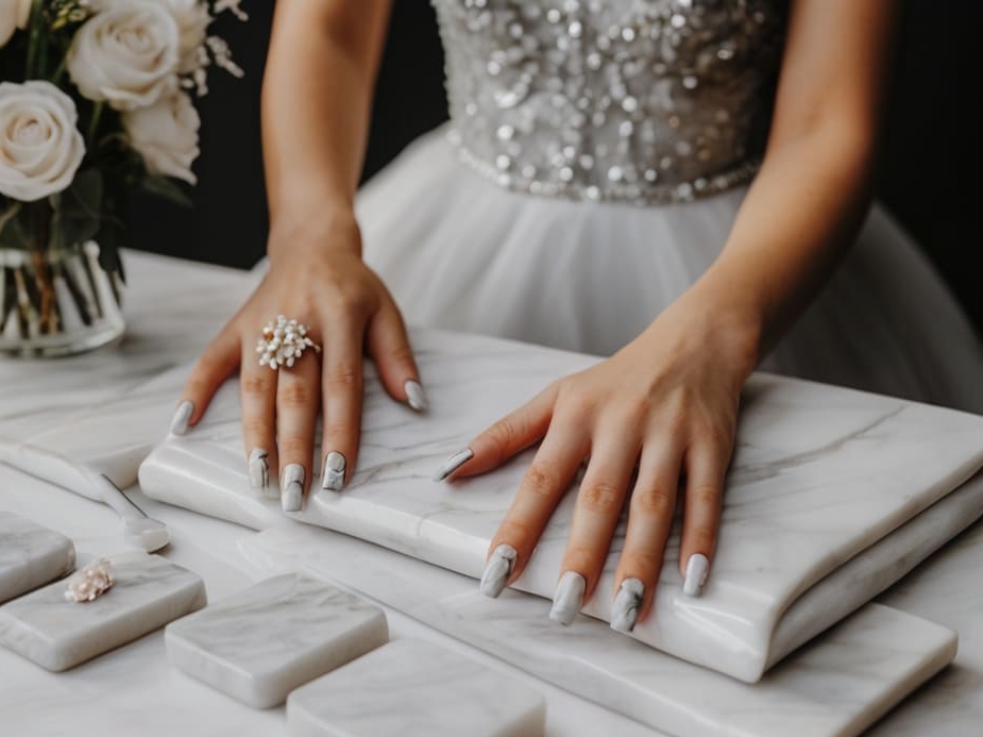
Query: Report the point-to-point distance between the glass object at pixel [40, 301] and the white rose at pixel [27, 139]. Answer in m. Tell me briefly.
Result: Best guess: 0.133 meters.
